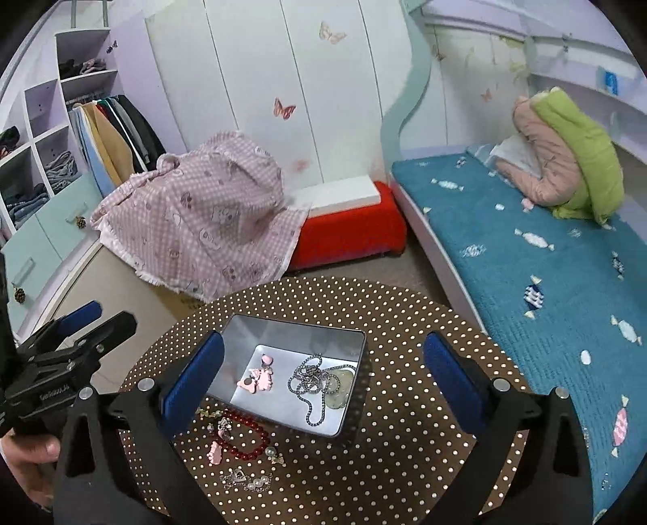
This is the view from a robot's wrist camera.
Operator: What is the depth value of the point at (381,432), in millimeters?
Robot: about 185 millimeters
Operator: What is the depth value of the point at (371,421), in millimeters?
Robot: about 196 millimeters
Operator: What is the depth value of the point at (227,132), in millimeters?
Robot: about 1130 millimeters
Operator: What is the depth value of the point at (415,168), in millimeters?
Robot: about 1207 millimeters
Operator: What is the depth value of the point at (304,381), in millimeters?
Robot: about 241 millimeters
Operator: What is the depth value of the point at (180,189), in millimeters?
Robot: about 689 millimeters
